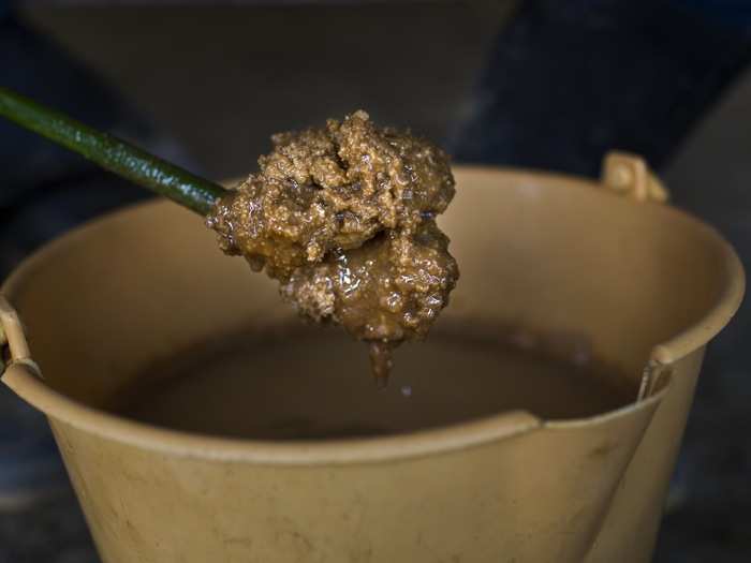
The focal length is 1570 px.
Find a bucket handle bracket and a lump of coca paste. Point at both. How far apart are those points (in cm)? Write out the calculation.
Bucket handle bracket: at (632, 178), depth ≈ 68.5 cm
Lump of coca paste: at (349, 228), depth ≈ 57.0 cm
Offset in the image plane ≈ 12.4 cm
Depth offset = 68.5 − 57.0 = 11.5 cm
Total distance = √(offset in the image plane² + depth offset²) = √(12.4² + 11.5²) = 16.9 cm
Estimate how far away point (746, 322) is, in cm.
92.4
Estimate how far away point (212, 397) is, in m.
0.695
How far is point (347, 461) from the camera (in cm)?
49.9
